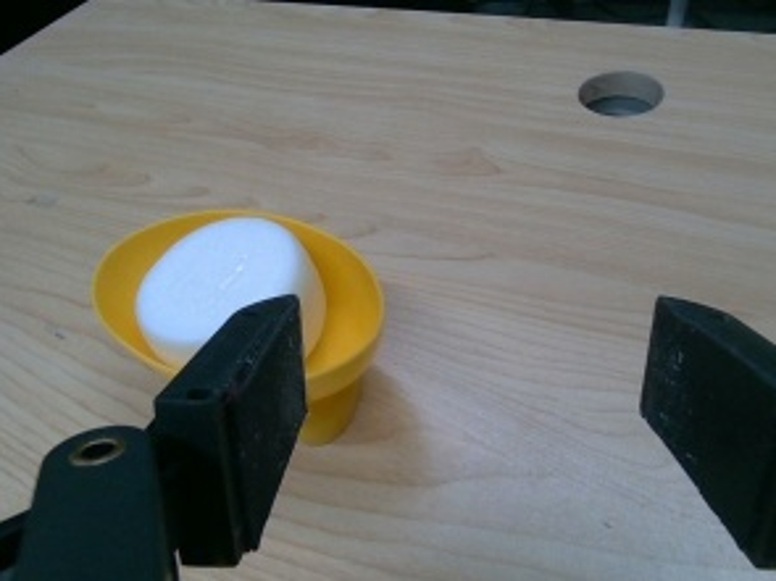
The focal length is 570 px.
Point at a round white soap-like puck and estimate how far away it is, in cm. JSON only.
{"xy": [238, 264], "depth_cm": 20.6}
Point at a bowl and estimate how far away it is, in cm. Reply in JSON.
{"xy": [361, 306], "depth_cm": 20.9}
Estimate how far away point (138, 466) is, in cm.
6.3
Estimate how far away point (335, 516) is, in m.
0.208
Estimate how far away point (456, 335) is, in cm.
25.1
